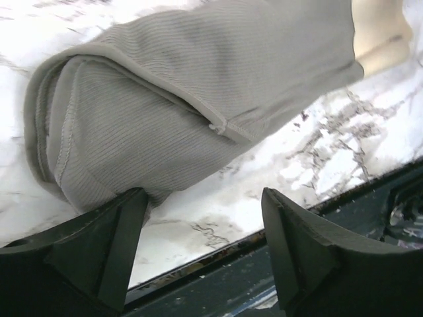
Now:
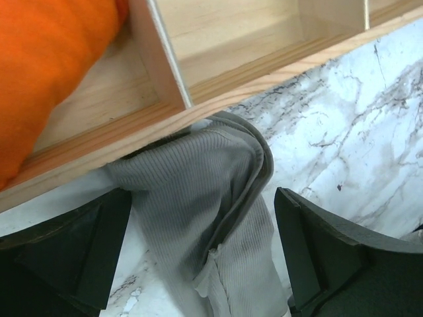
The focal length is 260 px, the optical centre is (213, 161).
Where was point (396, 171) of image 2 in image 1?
[414, 69]
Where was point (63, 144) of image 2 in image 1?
out of view
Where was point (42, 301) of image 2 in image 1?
on the gripper
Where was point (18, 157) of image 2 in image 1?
out of view
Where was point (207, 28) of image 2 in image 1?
out of view
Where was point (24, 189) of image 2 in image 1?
out of view
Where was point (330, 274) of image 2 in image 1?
on the gripper
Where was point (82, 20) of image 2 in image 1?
out of view
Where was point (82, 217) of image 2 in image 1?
on the gripper
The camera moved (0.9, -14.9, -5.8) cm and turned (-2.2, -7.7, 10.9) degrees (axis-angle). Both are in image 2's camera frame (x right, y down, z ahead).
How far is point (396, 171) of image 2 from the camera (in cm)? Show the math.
In image 1: (414, 69)
Lens distortion: small
Without the rotation = (414, 69) rotated by (2.2, 7.7, -10.9) degrees = (455, 0)
Disparity in y = 0 - 171 = -171 px
Pixels from centre = 0 - 161 = -161 px
Depth = (focal length * move down - pixels from centre * move ahead) / disparity = (260 * (-14.9) - (-161) * (-5.8)) / (-171) = (-3874 - 933.8) / (-171) = -4807.8 / (-171) = 28.1 cm
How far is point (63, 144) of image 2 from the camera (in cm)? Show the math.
In image 1: out of view, so can't triangulate
Depth: about 12.3 cm
